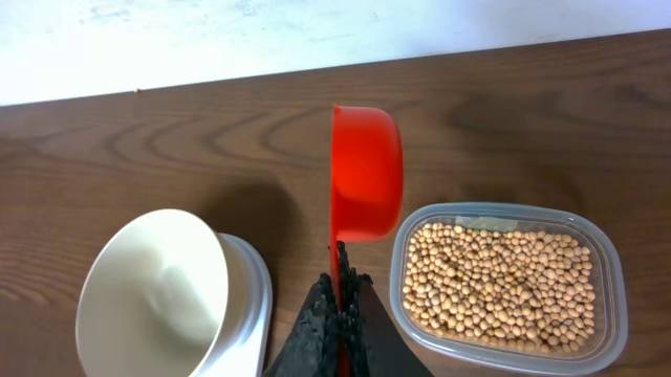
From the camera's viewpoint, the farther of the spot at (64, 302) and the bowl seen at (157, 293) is the spot at (64, 302).
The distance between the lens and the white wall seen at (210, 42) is forty-four centimetres.
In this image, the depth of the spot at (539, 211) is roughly twenty-six centimetres.
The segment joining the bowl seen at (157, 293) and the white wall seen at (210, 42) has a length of thirty-one centimetres.
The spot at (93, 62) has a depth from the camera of fifty-one centimetres.
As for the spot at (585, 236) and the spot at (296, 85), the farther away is the spot at (296, 85).
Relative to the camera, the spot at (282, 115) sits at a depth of forty-six centimetres.
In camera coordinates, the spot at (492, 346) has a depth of twenty-five centimetres.
